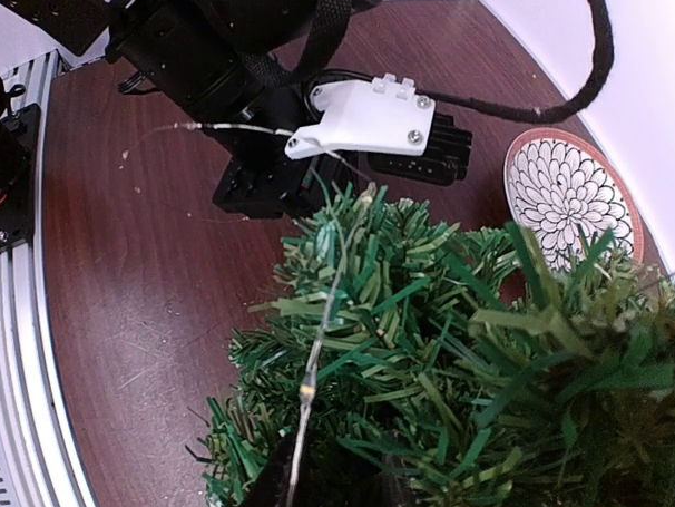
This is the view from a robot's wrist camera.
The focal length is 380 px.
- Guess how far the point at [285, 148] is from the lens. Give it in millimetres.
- 193 mm
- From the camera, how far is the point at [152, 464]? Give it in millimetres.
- 249 mm
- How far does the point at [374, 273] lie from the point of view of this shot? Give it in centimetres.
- 10.4 cm
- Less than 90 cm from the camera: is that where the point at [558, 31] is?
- yes
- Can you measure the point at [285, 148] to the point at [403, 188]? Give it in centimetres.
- 19.8 cm
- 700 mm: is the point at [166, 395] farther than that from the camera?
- no
